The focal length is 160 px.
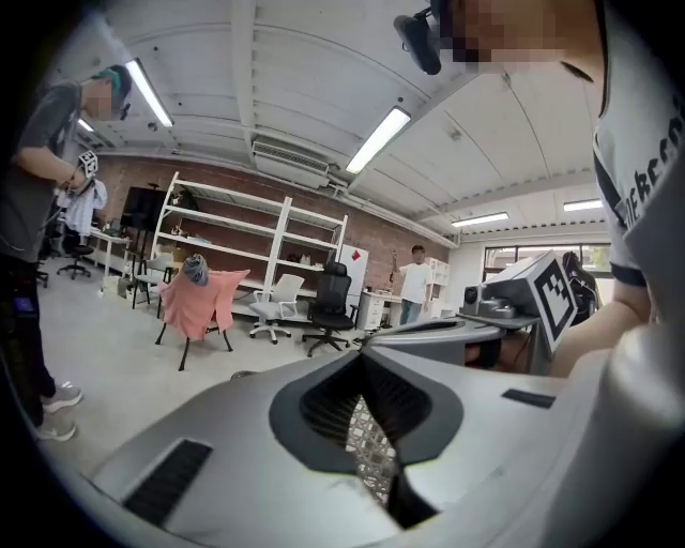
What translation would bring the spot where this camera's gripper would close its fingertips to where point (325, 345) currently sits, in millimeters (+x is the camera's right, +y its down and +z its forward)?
(-316, 905, 1831)

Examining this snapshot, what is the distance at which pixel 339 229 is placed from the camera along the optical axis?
280.5cm

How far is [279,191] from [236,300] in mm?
2110

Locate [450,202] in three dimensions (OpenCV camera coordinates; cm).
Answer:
(205.5, -140.2, 283.9)

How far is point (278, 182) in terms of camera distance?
105.71 inches

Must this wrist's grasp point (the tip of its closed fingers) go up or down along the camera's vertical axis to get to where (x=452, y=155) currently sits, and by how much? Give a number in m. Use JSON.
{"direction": "up", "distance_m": 1.611}

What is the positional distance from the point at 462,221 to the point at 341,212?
2.512 metres

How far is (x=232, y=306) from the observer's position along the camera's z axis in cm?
201.3

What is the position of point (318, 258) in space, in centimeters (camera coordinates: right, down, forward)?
(-59.6, -23.7, 299.1)

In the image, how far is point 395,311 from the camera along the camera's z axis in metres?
3.503

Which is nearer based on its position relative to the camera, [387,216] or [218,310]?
[218,310]

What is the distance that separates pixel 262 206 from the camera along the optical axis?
7.536 ft

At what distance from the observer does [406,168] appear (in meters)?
2.231

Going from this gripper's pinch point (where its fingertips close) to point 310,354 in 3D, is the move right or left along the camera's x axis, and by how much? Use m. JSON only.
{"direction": "left", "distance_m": 0.432}

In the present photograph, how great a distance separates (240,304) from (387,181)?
3284mm

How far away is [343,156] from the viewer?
2192mm

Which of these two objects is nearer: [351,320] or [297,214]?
[351,320]

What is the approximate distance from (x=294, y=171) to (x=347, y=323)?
252.7 centimetres

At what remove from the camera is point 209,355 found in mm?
1068

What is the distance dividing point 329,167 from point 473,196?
8.631 feet

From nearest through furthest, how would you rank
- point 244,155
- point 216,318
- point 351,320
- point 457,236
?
point 216,318
point 351,320
point 244,155
point 457,236

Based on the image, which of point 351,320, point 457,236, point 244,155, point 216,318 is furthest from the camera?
point 457,236

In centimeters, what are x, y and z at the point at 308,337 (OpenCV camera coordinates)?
(-53.4, 87.0, 195.7)

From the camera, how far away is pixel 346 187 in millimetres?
2887

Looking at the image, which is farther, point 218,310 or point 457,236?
point 457,236

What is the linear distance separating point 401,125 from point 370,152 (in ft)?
1.777

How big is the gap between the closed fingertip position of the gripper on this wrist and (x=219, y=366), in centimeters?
161.4
